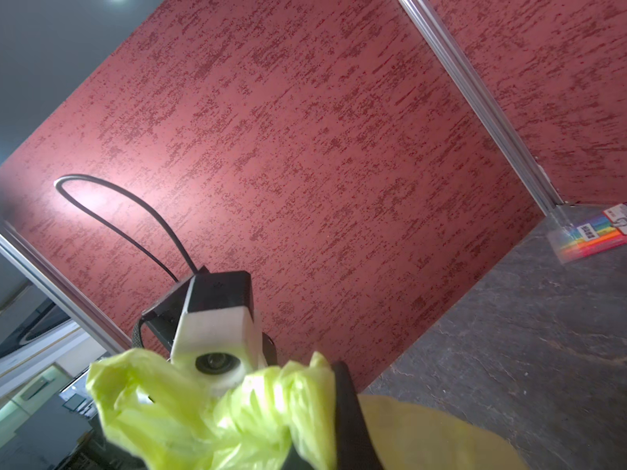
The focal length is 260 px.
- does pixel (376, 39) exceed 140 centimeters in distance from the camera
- Nope
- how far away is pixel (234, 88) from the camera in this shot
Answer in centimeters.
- Approx. 61 centimeters
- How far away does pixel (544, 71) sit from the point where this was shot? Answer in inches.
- Approx. 18 inches
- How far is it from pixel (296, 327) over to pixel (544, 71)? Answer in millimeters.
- Approx. 726 millimeters
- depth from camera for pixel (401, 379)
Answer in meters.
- Approx. 0.60 meters
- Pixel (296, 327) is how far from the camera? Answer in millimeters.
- Approx. 687 millimeters
